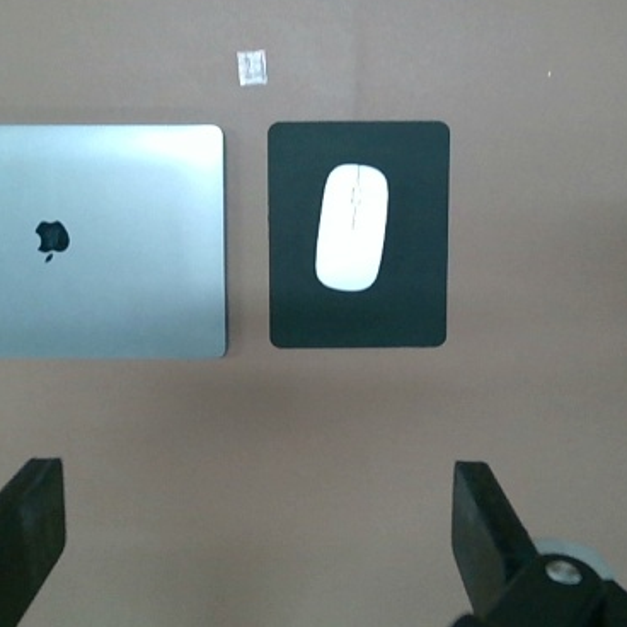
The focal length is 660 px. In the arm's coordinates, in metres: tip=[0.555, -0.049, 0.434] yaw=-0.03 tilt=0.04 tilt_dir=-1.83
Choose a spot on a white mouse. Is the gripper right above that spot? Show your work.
White mouse: at (355, 193)
Spot straight below the gripper: (295, 234)
Error right in the picture ~ 0.055 m
Error up in the picture ~ 0.037 m
Picture right, in the arm's axes = (cos(yaw), sin(yaw)) = (cos(-0.03), sin(-0.03)) = (1.000, -0.030)
Picture up, in the arm's axes = (-sin(yaw), cos(yaw)) = (0.030, 1.000)
Move = error right * picture right + error up * picture up = 0.055 * (1.000, -0.030) + 0.037 * (0.030, 1.000) = (0.056, 0.035) m
Goal = tip + move = (0.555, -0.049) + (0.056, 0.035) = (0.611, -0.014) m
Length of the move = sqrt(0.056**2 + 0.035**2) = 0.066 m
Lined up (within 0.02 m)? 0.066 >= 0.02, so no
